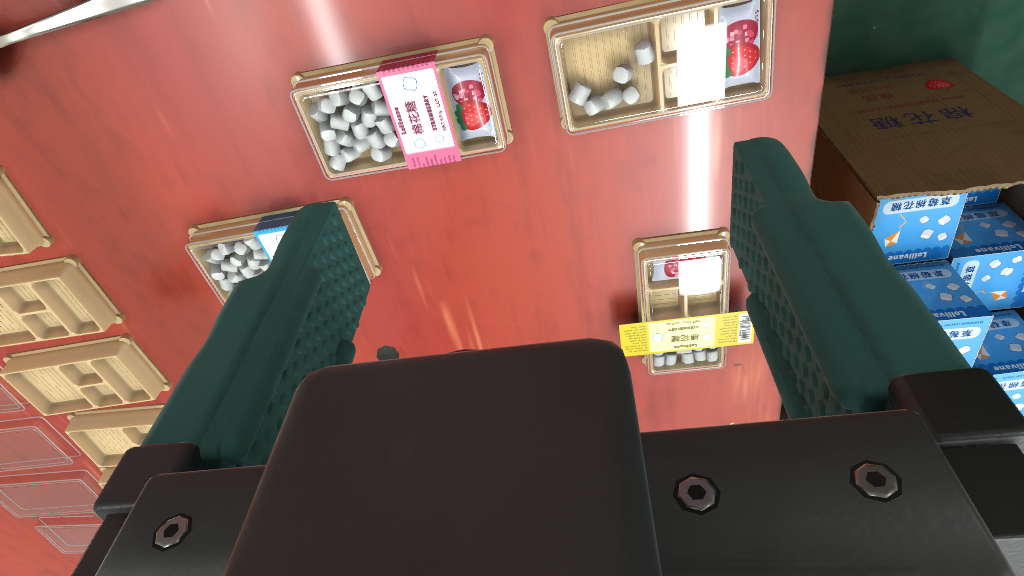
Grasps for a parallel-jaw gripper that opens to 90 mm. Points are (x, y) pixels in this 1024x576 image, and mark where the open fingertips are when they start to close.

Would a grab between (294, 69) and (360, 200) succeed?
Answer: No

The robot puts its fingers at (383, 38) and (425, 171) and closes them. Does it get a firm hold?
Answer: Yes

